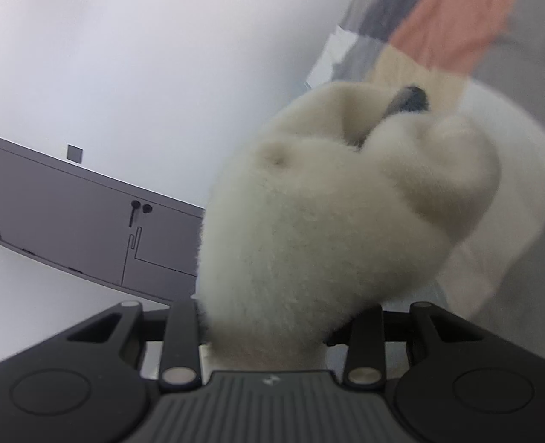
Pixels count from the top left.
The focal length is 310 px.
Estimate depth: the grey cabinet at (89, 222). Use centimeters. Roughly 155.7 cm.
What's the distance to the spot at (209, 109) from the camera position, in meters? That's 1.229 m.
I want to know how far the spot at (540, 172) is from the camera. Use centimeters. Approximately 17.0 cm.
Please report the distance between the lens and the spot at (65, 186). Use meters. About 1.394 m from the camera.
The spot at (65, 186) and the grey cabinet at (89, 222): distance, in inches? Approximately 10.2 in.
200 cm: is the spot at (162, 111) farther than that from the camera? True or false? false
